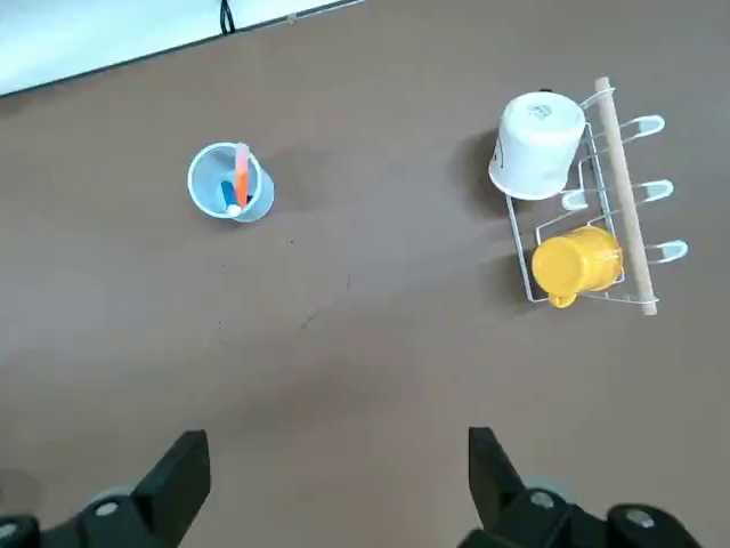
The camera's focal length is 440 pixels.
how far is the yellow IKEA cup seen at (578,262) off the gripper centerline, left or right? In inches, please. Return JSON. Positive means right.
Answer: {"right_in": 9.0}
how far should the hand go to the side and up or down to be in front of the white mug seen at (543,122)
In inches, please. Return JSON. Use signs: + is right and down.
Answer: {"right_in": 7.7, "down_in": -7.1}
The mug rack seen at (609,142), left or right of the fingertips, and how much? In inches, please. Return JSON. Count right as positive.
Answer: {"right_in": 10.2}
In the image seen by the wrist camera, must the arm shift upward or downward to aim at the mug rack seen at (609,142)? Return JSON.
Answer: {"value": "up"}
